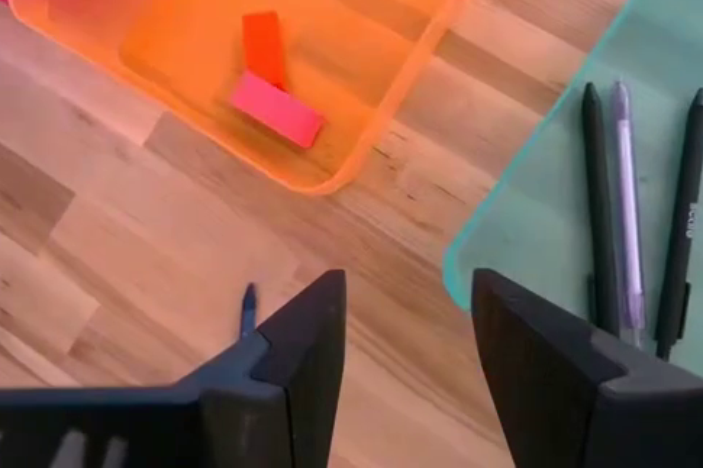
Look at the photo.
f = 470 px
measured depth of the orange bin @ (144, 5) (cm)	28.7
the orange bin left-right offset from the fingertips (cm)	15.0 left
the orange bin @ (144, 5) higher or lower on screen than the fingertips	higher
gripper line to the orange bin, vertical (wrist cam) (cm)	7.2 up
